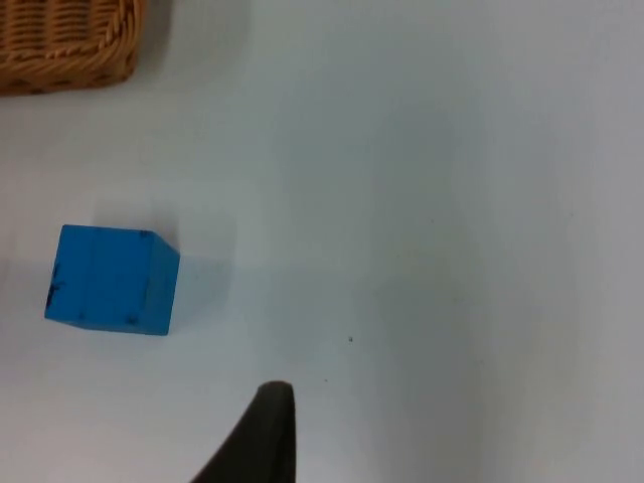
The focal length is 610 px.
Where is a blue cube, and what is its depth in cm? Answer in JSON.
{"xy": [111, 281], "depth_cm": 31.1}
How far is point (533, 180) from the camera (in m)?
0.36
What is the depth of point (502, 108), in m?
0.38
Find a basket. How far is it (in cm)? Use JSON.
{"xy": [62, 46], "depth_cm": 32.6}
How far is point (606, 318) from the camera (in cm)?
34.2
